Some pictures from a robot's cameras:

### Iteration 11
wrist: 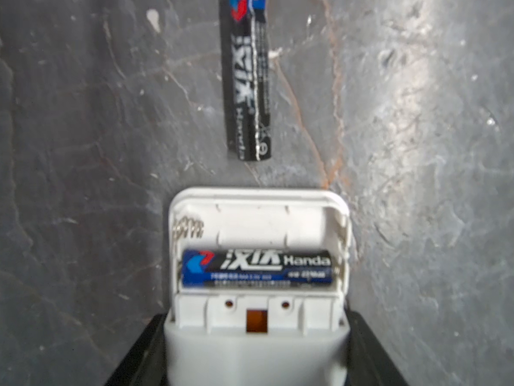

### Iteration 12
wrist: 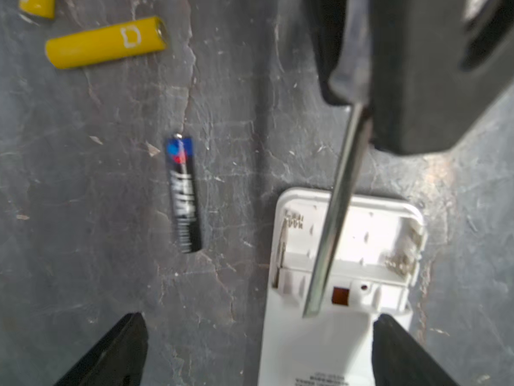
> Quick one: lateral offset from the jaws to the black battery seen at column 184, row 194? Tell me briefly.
Just about 2.8 centimetres left.
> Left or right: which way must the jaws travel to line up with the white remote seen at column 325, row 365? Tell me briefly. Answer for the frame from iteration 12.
Hmm, right.
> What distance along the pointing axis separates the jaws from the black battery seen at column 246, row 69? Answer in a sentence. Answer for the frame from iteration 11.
That'd be 1.6 centimetres.
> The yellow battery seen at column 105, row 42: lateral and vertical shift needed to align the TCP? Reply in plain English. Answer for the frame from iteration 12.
5.1 centimetres left and 7.9 centimetres up in the end effector's frame.
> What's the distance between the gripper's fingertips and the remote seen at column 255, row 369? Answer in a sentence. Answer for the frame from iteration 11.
The fingertips are 1.4 centimetres from the remote seen at column 255, row 369.
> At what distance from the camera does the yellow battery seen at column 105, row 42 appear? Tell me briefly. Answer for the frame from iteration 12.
About 10.1 centimetres.
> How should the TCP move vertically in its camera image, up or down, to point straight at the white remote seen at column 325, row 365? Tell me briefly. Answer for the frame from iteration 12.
Down, in the camera frame.
